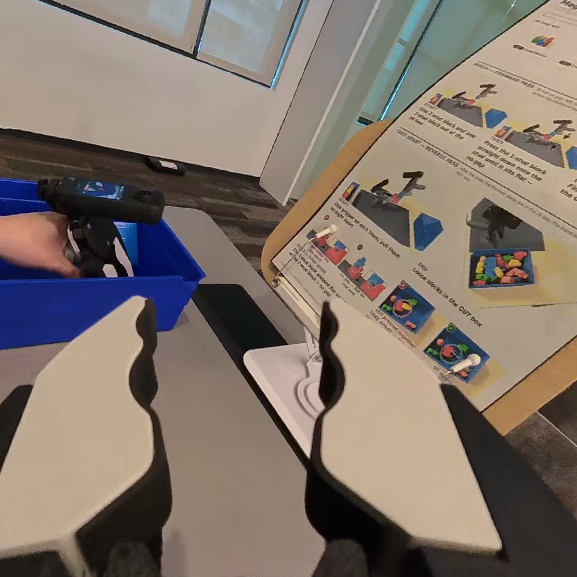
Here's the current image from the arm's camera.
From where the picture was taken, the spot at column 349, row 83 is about 3.54 meters away.
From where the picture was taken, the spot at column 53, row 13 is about 2.33 meters away.
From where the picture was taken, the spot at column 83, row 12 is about 2.47 meters away.
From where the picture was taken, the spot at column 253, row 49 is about 3.22 meters away.
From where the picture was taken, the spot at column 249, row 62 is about 3.27 meters away.
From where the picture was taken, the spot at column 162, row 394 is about 0.46 meters away.
